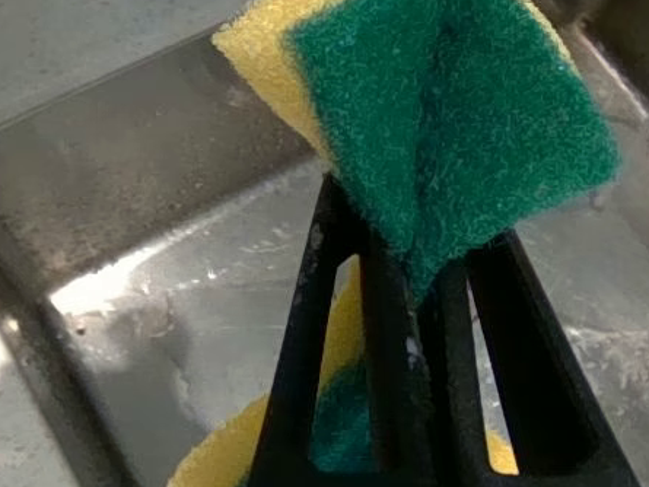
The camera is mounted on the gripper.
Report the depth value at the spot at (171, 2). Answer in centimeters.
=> 52.1 centimeters.
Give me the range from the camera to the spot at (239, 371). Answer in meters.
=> 0.567 meters.
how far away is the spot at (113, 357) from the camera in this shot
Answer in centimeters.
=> 56.1 centimeters.
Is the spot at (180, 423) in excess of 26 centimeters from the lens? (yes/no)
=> Yes.
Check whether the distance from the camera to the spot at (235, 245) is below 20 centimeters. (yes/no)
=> No.
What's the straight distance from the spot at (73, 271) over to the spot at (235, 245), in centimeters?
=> 9.9 centimeters.
